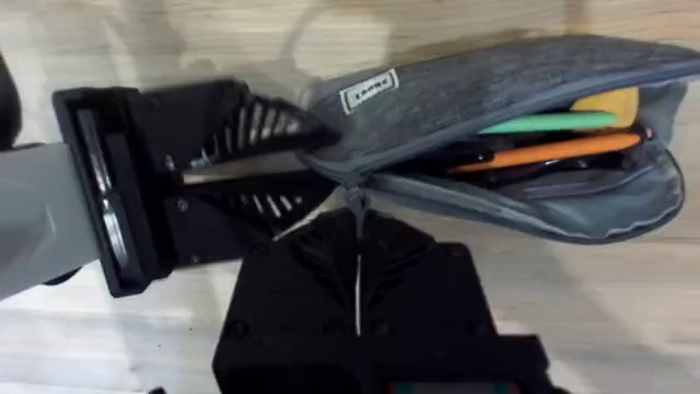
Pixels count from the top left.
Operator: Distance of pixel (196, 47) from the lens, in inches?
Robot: 11.4 in
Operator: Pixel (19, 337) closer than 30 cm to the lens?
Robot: nope
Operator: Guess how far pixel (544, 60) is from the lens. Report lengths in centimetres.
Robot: 20.4 cm
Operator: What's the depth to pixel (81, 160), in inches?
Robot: 7.0 in
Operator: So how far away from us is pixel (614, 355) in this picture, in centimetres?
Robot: 33.6 cm
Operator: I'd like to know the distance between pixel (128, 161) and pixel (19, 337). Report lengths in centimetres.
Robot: 34.1 cm
